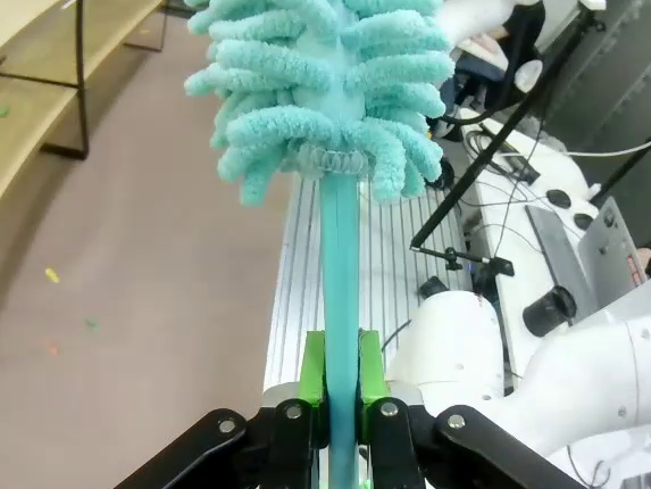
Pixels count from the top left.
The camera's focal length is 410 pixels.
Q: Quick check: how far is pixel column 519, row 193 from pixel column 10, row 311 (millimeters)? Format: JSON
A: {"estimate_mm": 1257}
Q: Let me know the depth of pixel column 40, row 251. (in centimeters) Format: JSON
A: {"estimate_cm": 55.7}
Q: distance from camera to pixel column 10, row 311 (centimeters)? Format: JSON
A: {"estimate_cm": 48.8}
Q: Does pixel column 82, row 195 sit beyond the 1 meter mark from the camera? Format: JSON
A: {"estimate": false}
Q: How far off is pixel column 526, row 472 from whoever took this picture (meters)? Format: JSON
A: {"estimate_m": 0.074}
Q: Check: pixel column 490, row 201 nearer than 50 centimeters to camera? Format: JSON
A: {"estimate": false}
